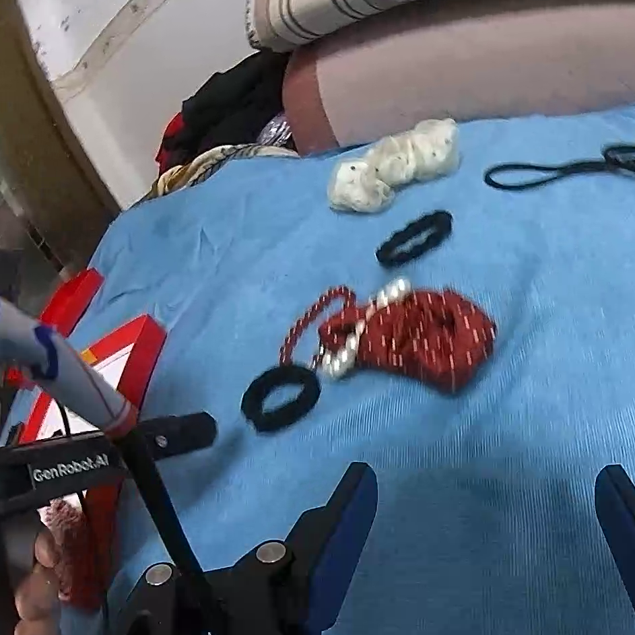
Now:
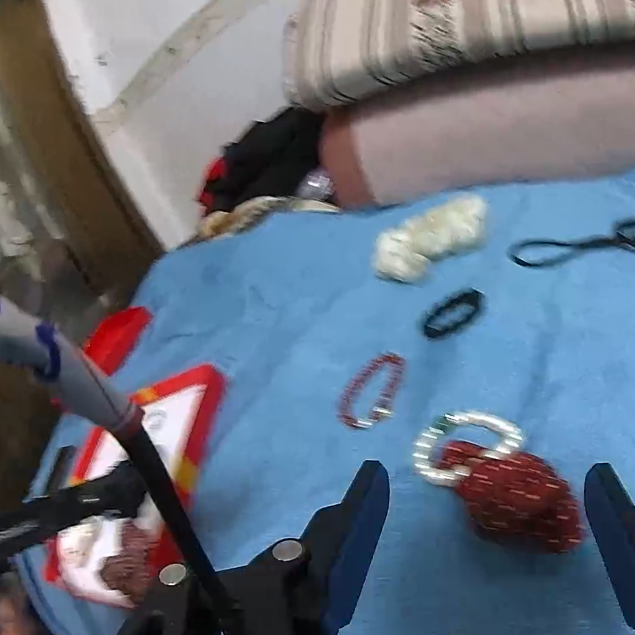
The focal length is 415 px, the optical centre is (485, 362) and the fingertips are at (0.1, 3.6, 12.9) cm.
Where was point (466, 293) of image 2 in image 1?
[432, 217]
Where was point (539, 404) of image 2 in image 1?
[522, 335]
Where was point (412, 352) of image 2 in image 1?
[367, 283]
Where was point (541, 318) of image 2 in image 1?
[522, 242]
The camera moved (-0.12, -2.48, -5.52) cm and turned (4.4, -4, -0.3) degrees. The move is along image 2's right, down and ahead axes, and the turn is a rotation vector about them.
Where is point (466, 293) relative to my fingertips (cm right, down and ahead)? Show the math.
Match in image 1: (432, 217)
Lens distortion: too large to triangulate
Estimated depth ≈ 34.5 cm
Right of the camera = (x − centre x) × depth ÷ focal length = (466 − 485) × 34.5 ÷ 415 = -1.6 cm
Down from the camera = (y − centre y) × depth ÷ focal length = (293 − 362) × 34.5 ÷ 415 = -5.7 cm
From the fingertips = (right, down, depth) − fingertips = (-1.6, -5.7, 34.5) − (0.1, 3.6, 12.9) = (-1.7, -9.3, 21.6) cm
Between the fingers? no
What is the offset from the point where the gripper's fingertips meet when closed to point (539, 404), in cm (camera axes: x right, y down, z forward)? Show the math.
Match in image 1: (522, 335)
Lens distortion: small
Without the rotation = (522, 335) rotated by (-4.4, 4, 0.3) degrees = (551, 367)
Parallax in y = 367 − 404 = -37 px
Pixels from centre = 367 − 362 = 5 px
Depth = (focal length × move down − pixels from centre × move ahead) ÷ parallax = (415 × (-2.48) − 5 × (-5.52)) ÷ (-37) = (-1029.2 − (-27.6)) ÷ (-37) = -1001.6 ÷ (-37) = 27.1 cm
Right of the camera = (x − centre x) × depth ÷ focal length = (539 − 485) × 27.1 ÷ 415 = 3.5 cm
Down from the camera = (y − centre y) × depth ÷ focal length = (404 − 362) × 27.1 ÷ 415 = 2.7 cm
From the fingertips = (right, down, depth) − fingertips = (3.5, 2.7, 27.1) − (0.1, 3.6, 12.9) = (3.4, -0.9, 14.2) cm
Between the fingers? no
